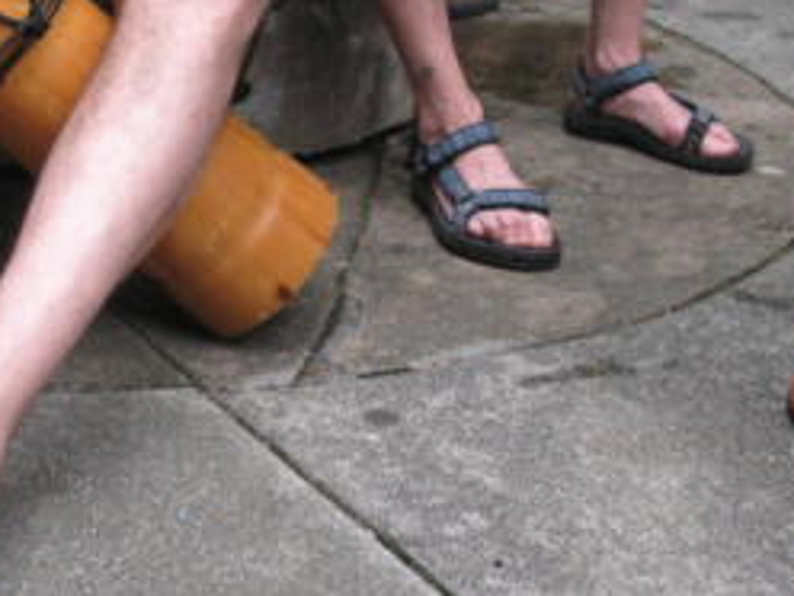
**Question:** What's the distance between the black sandal near (638, 132) and the spot at (200, 277)?
[A] 0.7 m [B] 1.0 m
**Answer:** [A]

**Question:** Please report how much more distance separates the camera from the black sandal near (638, 132) than from the spot at (91, 482).
[A] 0.2 m [B] 0.4 m [C] 0.6 m
**Answer:** [C]

**Question:** Work out how far the spot at (91, 482) is from the spot at (667, 171).
[A] 0.2 m [B] 0.1 m [C] 0.9 m [D] 0.4 m
**Answer:** [C]

**Question:** From the camera, how far is the spot at (200, 277)?
[A] 1.9 m [B] 0.9 m
**Answer:** [A]

**Question:** Tell me if the spot at (667, 171) is farther away than the spot at (356, 562).
[A] Yes [B] No
**Answer:** [A]

